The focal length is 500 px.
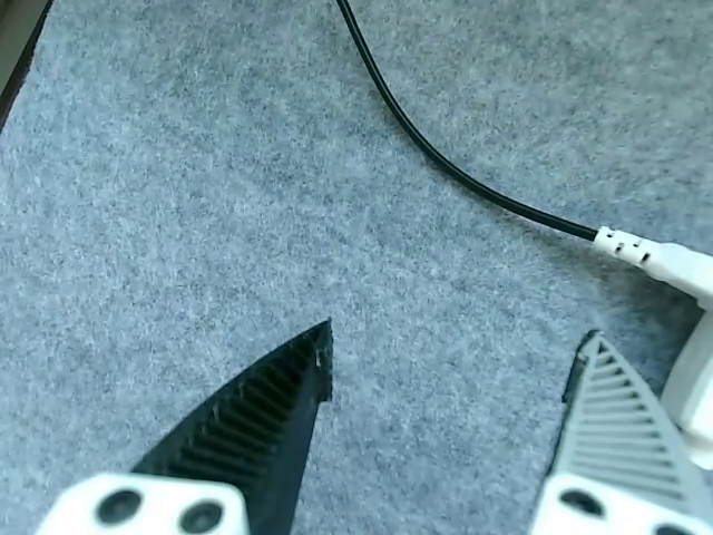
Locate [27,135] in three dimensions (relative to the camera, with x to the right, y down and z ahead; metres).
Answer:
(-0.143, -0.057, 0.218)

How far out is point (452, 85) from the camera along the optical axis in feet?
0.57

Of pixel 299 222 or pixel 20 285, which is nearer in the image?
pixel 299 222

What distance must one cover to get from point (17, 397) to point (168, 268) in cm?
8.7

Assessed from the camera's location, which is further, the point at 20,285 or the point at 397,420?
the point at 20,285

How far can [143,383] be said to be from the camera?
0.644ft

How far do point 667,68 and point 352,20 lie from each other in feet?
0.35

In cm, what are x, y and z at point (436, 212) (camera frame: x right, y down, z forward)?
(2.7, -1.9, 17.4)

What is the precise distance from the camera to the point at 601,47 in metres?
0.16

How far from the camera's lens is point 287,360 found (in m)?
0.12

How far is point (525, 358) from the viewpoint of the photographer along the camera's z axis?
16.4 centimetres

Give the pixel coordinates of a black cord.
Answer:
(443, 162)

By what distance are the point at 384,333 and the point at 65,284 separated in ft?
0.44

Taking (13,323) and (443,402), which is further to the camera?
(13,323)

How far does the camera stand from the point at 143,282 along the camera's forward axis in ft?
0.66

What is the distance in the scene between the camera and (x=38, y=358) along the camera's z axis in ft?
0.69

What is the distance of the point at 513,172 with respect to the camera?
16.9 cm

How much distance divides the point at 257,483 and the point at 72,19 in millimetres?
222
